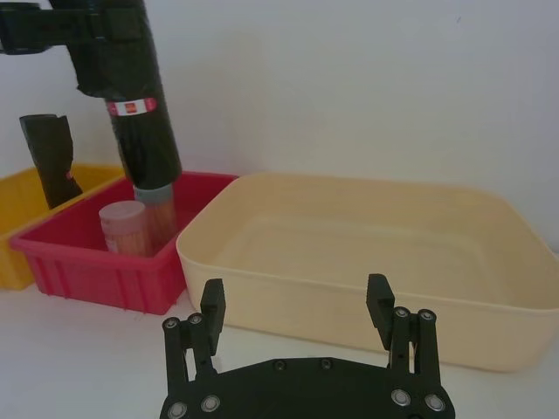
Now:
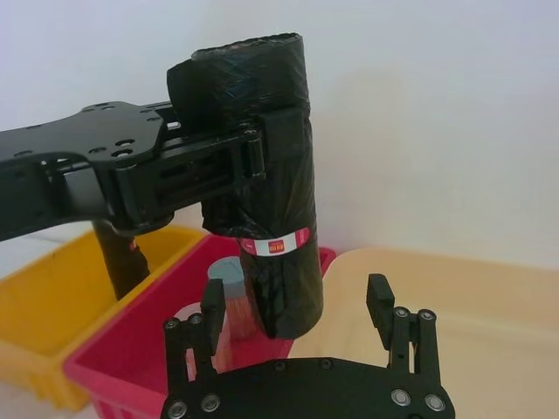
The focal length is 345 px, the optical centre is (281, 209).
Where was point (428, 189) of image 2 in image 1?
[304, 123]
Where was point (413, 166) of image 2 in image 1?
[292, 104]
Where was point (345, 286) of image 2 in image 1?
[246, 204]
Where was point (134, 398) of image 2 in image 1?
[65, 253]
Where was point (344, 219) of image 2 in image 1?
[246, 153]
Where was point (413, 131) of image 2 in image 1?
[289, 76]
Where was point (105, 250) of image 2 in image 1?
[39, 176]
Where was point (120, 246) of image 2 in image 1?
[53, 173]
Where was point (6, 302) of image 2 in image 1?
out of view
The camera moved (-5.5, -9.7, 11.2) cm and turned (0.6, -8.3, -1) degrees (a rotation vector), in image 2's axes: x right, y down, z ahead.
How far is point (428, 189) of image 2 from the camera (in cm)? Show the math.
Match in image 1: (304, 123)
Lens distortion: small
With the camera's turn undone = (304, 123) rotated by (-0.6, 8.3, 1) degrees = (356, 126)
Disparity in x = 356 - 428 = -72 px
Pixels from centre = 356 - 281 = 75 px
Depth = (focal length × move right - pixels from centre × move ahead) / disparity = (345 × (-5.5) - 75 × 11.2) / (-72) = (-1897.5 - 840) / (-72) = -2737.5 / (-72) = 38.0 cm
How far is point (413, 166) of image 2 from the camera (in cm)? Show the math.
Match in image 1: (292, 104)
Lens distortion: small
With the camera's turn undone = (292, 104) rotated by (-0.6, 8.3, 1) degrees = (344, 107)
Disparity in x = 344 - 413 = -69 px
Pixels from centre = 344 - 281 = 63 px
Depth = (focal length × move right - pixels from centre × move ahead) / disparity = (345 × (-5.5) - 63 × 11.2) / (-69) = (-1897.5 - 705.6) / (-69) = -2603.1 / (-69) = 37.7 cm
